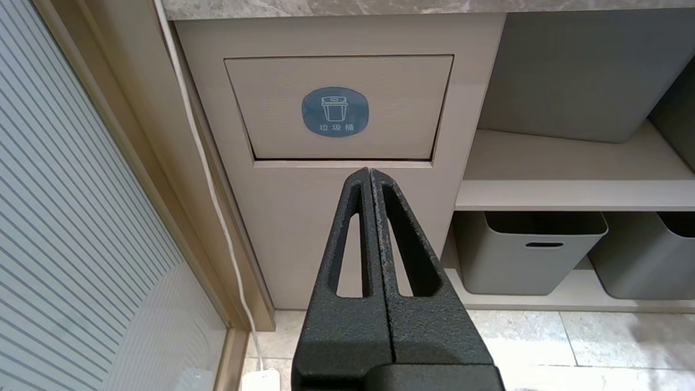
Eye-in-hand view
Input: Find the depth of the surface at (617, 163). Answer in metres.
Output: about 0.816 m
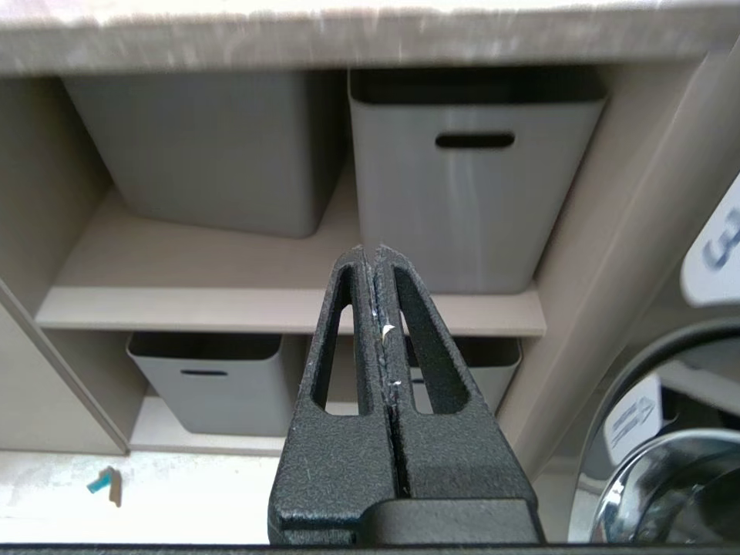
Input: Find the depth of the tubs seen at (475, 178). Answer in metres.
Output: about 0.555 m
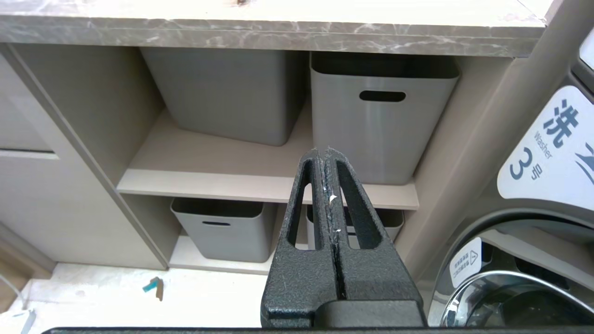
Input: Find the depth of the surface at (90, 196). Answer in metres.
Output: about 0.723 m
